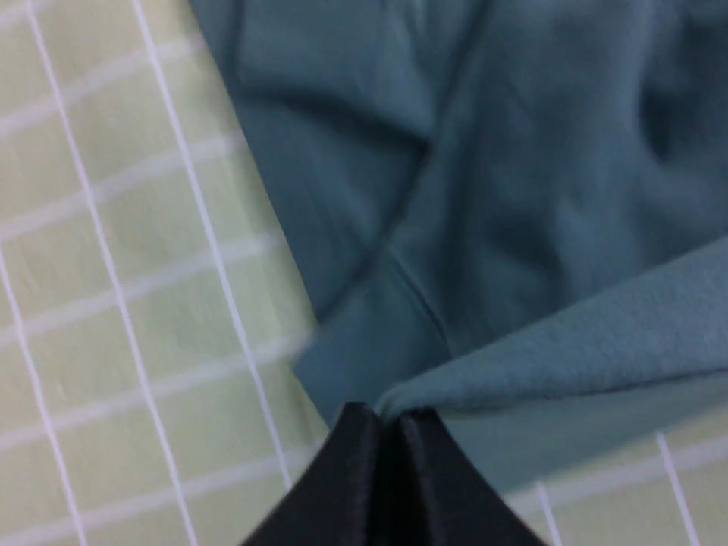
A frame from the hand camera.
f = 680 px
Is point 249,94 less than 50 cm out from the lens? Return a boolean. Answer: True
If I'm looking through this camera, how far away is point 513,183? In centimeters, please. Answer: About 24.7 cm.
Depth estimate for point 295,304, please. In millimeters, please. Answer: About 275 mm.
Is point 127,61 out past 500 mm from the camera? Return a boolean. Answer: False
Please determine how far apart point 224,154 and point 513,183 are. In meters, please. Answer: About 0.116 m.
